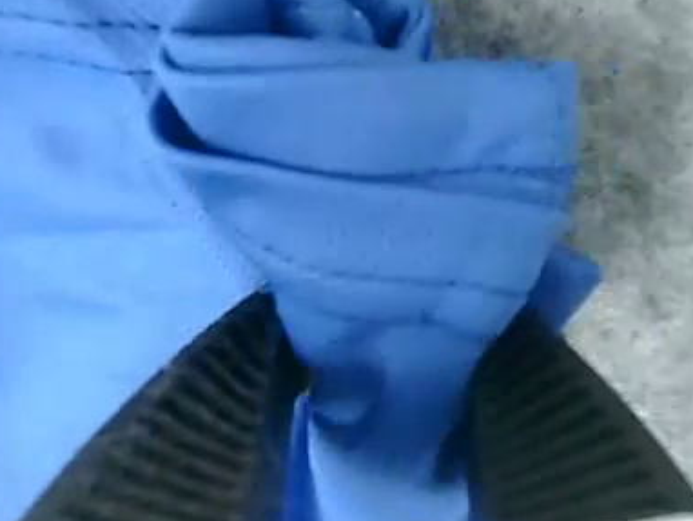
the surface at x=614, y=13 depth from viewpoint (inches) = 4
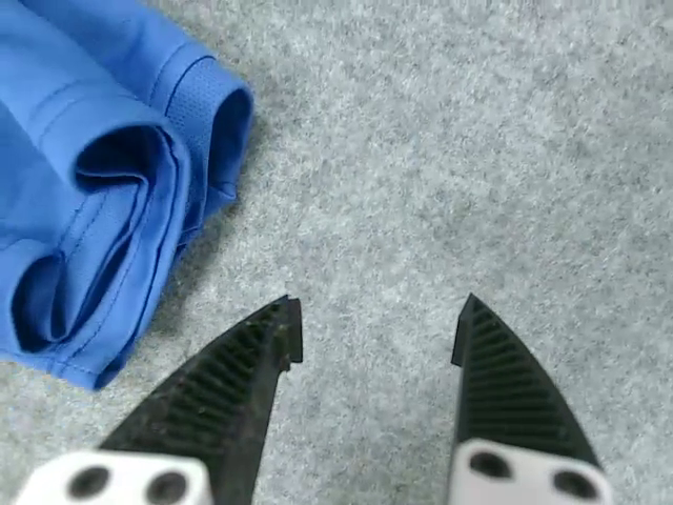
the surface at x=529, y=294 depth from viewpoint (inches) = 8
